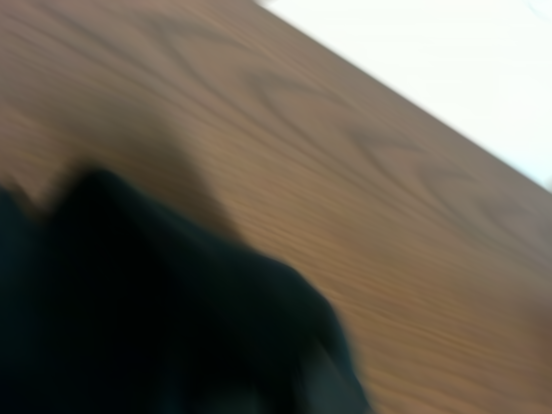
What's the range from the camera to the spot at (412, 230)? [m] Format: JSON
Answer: {"answer_m": 0.345}
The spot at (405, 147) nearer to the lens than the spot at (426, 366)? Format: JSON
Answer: {"answer": false}
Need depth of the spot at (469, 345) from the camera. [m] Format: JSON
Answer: {"answer_m": 0.325}
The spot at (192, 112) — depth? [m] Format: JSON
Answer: {"answer_m": 0.265}
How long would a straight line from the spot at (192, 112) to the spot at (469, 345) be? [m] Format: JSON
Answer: {"answer_m": 0.304}
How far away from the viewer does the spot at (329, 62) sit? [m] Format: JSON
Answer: {"answer_m": 0.383}
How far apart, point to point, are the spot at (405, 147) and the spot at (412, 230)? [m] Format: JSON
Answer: {"answer_m": 0.100}
